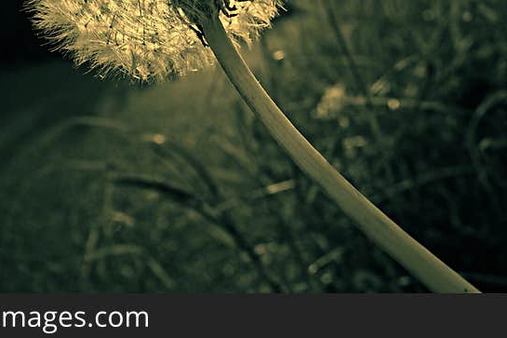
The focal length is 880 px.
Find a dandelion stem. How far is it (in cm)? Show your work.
Location: (330, 175)
Edge pixels: (200, 24), (453, 292)
Size in pixels = sqrt((453 - 200)**2 + (292 - 24)**2) = 369 px
True size ~ 4.9 cm
Distance from the camera = focal length * true size / size in pixels = 880 * 4.9 / 369 = 11.7 cm
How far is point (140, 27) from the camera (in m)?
0.158
